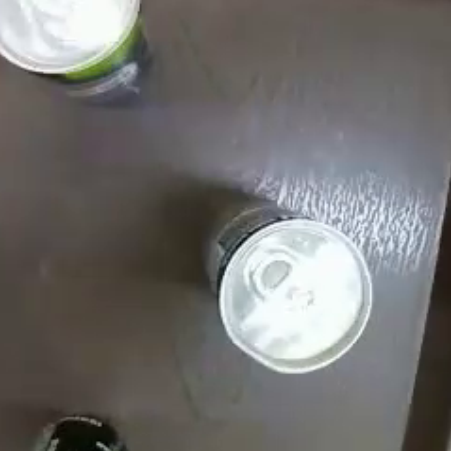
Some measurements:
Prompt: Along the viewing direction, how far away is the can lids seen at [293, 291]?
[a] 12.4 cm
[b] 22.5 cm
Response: [b] 22.5 cm

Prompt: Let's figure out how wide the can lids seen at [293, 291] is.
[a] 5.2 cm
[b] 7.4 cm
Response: [a] 5.2 cm

